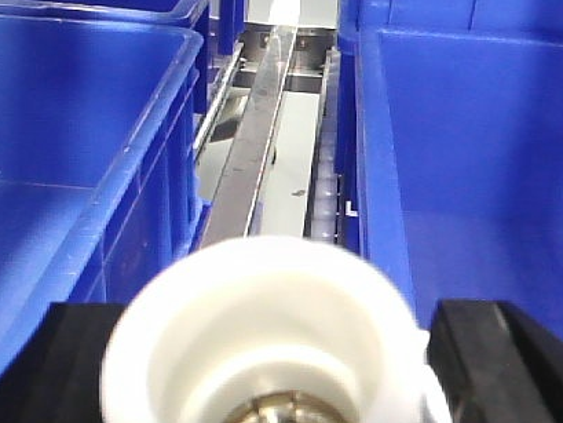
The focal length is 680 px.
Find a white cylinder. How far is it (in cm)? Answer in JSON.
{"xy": [255, 317], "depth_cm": 10.8}
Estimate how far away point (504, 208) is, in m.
0.589
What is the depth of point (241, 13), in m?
0.961
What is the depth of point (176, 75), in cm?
46.0
